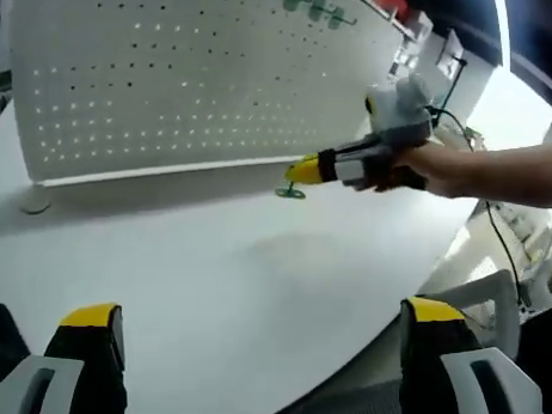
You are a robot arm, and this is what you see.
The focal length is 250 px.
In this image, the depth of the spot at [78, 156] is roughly 27 centimetres.
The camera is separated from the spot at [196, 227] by 34 centimetres.
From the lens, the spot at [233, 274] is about 31 centimetres away.
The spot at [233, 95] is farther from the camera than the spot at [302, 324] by 7 centimetres.
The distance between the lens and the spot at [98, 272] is 23 centimetres.
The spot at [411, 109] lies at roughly 22 centimetres from the camera.
